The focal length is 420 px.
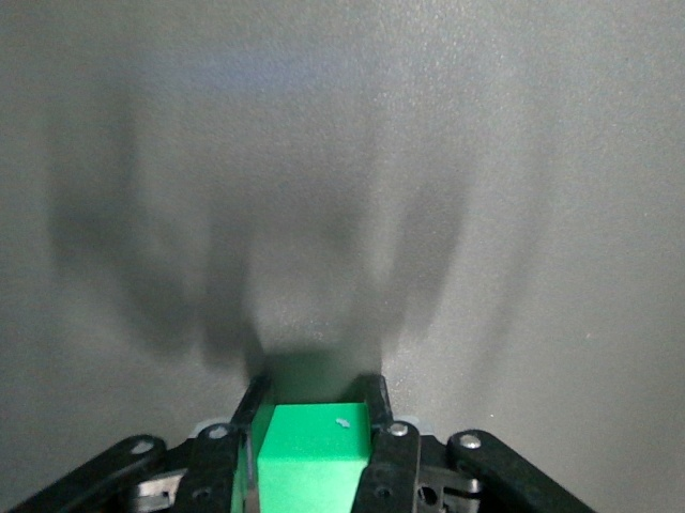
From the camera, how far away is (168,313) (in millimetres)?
149

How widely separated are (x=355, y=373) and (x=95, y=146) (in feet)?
0.394

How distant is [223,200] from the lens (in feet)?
0.458

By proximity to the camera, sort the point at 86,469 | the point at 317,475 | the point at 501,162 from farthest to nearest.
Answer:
1. the point at 501,162
2. the point at 317,475
3. the point at 86,469

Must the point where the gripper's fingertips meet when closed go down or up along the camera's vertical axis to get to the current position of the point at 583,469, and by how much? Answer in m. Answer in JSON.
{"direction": "down", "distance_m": 0.031}

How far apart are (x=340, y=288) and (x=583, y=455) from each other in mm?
134

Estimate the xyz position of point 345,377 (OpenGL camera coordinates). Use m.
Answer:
(0.000, -0.046, -0.162)

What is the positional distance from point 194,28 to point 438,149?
8.5cm

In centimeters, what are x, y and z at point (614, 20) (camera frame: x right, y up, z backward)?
(8.7, 7.8, -13.3)

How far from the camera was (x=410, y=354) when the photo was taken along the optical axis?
0.161m

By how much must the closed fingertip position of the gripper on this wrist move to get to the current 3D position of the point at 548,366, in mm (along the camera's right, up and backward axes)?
(92, 20, -3)

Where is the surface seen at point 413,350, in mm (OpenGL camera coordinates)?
(26, -34, -160)

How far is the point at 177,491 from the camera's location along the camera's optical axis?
3.43 inches

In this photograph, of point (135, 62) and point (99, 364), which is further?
point (99, 364)

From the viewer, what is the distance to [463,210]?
14.7 cm

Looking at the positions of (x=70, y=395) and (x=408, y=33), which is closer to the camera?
(x=408, y=33)

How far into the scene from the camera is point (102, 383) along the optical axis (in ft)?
0.504

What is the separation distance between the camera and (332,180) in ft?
0.462

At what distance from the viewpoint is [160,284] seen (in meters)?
0.146

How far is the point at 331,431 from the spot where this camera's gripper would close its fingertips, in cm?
3.1

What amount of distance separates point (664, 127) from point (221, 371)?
0.597ft

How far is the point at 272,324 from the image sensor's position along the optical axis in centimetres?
15.3

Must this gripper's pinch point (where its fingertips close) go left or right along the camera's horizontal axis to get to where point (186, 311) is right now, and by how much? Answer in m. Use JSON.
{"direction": "left", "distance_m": 0.047}

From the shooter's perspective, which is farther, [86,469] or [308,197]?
[308,197]

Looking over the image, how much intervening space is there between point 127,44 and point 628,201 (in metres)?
0.177

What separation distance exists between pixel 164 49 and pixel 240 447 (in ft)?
0.393

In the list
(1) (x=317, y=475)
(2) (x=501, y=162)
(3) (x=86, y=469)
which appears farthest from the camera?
(2) (x=501, y=162)
